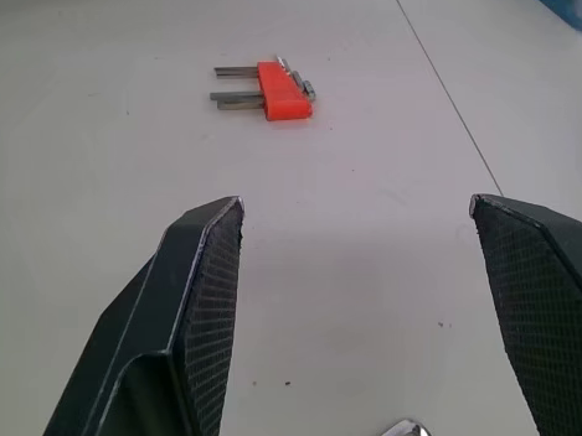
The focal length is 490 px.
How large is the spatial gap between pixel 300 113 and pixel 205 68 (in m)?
0.071

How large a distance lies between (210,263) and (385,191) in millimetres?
231

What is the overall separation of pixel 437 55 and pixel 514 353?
0.347 meters

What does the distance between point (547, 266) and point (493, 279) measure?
0.023 meters

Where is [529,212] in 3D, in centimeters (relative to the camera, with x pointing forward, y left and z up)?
(8.2, -4.0, 0.1)

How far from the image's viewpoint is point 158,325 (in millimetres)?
63

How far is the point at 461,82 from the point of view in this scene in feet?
1.228

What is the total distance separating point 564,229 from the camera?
2.94 inches

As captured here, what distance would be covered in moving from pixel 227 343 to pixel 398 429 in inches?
6.08

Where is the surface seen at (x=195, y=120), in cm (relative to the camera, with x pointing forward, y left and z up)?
(28.5, 5.6, 5.7)

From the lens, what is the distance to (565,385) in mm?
69

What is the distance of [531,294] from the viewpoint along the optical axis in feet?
0.256

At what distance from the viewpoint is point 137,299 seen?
2.65 inches

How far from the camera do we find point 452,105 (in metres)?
0.374

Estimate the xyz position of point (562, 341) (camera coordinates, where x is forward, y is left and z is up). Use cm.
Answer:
(6.9, -3.8, -1.7)

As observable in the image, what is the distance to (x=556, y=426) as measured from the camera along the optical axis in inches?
2.82

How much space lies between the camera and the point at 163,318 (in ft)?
0.210
